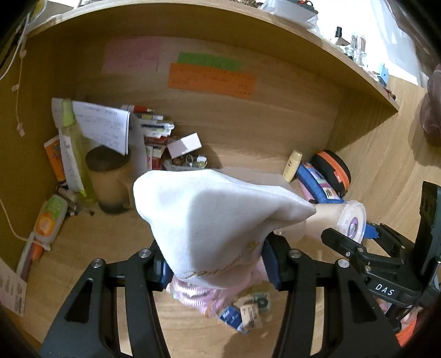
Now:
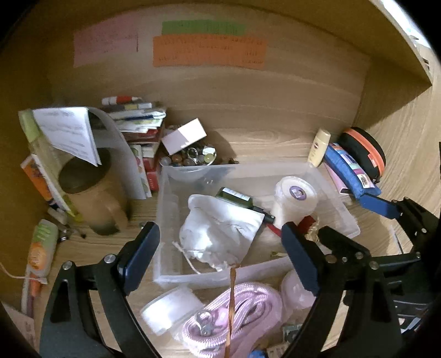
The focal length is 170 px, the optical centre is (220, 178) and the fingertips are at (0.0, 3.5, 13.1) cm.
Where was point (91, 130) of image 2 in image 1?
[127, 128]
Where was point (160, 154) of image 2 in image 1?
[164, 156]
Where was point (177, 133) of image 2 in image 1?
[180, 142]
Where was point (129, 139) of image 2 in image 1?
[145, 141]
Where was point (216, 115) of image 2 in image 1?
[210, 132]
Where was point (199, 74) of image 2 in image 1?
[201, 98]
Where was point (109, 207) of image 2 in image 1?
[129, 185]
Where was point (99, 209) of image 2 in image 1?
[116, 189]
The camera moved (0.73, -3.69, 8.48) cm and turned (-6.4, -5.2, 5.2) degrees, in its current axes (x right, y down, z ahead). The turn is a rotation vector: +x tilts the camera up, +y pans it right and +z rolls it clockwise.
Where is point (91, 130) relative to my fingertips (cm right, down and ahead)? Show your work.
In image 1: (127, 128)
Lens distortion: too large to triangulate
Depth by eye ≈ 12.2 cm
Right of the camera ≈ -12.3 cm
Down from the camera ≈ -4.5 cm
From the fingertips = (right, down, depth) - fingertips = (-12.3, -4.5, 12.2) - (0.0, 3.5, 13.1) = (-12.3, -8.0, -0.9) cm
Between the fingers? no
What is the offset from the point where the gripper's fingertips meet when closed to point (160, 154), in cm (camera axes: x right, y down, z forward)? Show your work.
In image 1: (164, 156)
Lens distortion: small
Without the rotation = (164, 156) rotated by (6.4, 5.2, -5.2) degrees = (177, 142)
Parallax in x = 177 - 160 = 17 px
Pixels from centre = 177 - 220 = -43 px
Depth = (focal length × move right - pixels from centre × move ahead) / parallax = (170 × 0.73 - (-43) × 8.48) / 17 = (124.1 - (-364.64)) / 17 = 488.74 / 17 = 28.7 cm
Right of the camera ≈ -10.8 cm
Down from the camera ≈ -4.3 cm
From the fingertips = (right, down, depth) - fingertips = (-10.8, -4.3, 28.7) - (0.0, 3.5, 13.1) = (-10.8, -7.8, 15.6) cm
Between the fingers? no
